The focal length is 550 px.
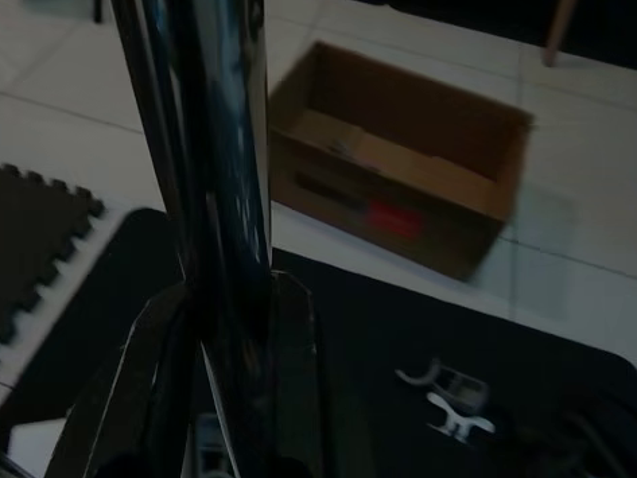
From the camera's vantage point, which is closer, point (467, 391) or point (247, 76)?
point (247, 76)

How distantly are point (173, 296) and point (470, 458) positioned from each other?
2.675ft

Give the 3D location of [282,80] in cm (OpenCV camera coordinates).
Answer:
(-6.9, -29.5, 100.7)

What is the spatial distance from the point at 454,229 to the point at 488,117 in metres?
0.29

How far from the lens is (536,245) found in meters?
1.07

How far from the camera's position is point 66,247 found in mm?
917

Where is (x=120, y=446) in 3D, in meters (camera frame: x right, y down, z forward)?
(-0.024, 0.025, 0.065)

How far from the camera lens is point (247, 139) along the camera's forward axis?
0.07 meters

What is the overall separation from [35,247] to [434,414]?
2.319 ft

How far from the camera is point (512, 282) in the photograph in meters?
1.01

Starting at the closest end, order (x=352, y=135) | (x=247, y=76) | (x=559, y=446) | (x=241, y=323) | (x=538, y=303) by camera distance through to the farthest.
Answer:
(x=247, y=76) → (x=241, y=323) → (x=559, y=446) → (x=538, y=303) → (x=352, y=135)

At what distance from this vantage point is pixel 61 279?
0.89 metres

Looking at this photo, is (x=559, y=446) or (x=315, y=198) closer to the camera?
(x=559, y=446)

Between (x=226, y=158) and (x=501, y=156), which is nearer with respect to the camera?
(x=226, y=158)

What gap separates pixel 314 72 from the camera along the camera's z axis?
114.0 centimetres

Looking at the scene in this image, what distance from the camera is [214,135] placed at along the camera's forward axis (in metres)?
0.07

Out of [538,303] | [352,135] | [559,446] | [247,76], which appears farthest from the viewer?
[352,135]

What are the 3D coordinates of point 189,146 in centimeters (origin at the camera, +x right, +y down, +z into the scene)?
(-1.7, -1.2, 7.2)

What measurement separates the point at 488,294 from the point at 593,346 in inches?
7.27

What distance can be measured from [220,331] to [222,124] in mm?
36

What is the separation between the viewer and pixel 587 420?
0.84 meters

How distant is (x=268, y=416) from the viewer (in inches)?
2.66
